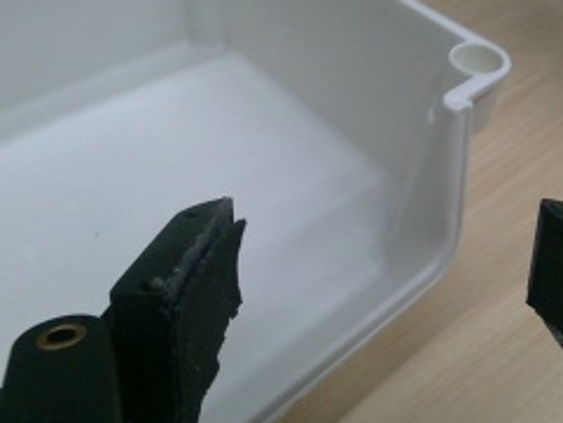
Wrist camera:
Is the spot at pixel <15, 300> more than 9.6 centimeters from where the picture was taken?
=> yes
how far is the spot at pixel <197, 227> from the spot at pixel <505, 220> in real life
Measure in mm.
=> 164 millimeters
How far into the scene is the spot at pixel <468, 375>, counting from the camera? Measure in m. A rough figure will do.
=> 0.17 meters
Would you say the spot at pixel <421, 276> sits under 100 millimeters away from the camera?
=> no
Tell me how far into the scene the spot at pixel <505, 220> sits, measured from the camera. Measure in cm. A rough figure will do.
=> 21 centimeters
